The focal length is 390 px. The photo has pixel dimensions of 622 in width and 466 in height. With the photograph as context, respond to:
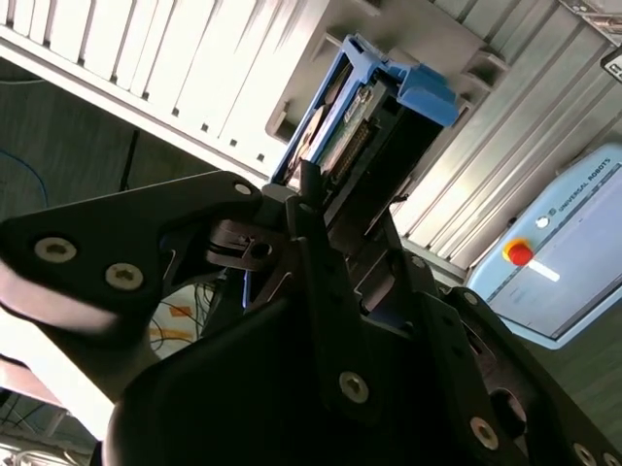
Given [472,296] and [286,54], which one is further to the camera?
[286,54]

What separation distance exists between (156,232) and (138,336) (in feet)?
0.074

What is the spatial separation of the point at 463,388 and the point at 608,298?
0.651 meters

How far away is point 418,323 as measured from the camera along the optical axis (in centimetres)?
9.6

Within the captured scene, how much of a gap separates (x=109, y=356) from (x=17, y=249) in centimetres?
2.4

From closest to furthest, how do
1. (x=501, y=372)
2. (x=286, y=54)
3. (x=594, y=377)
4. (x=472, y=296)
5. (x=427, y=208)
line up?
(x=501, y=372) < (x=472, y=296) < (x=286, y=54) < (x=427, y=208) < (x=594, y=377)

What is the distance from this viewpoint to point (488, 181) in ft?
1.683

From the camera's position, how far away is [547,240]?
0.514 m

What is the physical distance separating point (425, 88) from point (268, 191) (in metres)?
0.057

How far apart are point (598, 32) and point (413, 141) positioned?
1.486 feet

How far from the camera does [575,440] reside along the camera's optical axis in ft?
0.270

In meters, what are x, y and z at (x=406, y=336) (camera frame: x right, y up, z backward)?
(0.024, -0.026, -0.095)

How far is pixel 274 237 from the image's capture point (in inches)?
4.33

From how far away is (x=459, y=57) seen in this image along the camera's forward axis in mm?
430

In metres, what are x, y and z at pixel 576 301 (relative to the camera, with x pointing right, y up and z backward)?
(0.401, -0.106, -0.572)

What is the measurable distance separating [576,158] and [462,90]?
180 mm

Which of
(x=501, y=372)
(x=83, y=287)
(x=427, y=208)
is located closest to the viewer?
(x=83, y=287)

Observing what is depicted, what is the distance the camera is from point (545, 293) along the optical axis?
1.846 ft

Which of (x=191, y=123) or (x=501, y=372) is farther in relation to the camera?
(x=191, y=123)

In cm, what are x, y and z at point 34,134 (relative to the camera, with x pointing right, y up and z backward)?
(-97.7, 34.3, -135.0)

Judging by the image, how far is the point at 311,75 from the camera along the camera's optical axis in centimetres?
44.5

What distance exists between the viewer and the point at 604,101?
1.502 feet

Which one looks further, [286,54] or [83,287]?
[286,54]
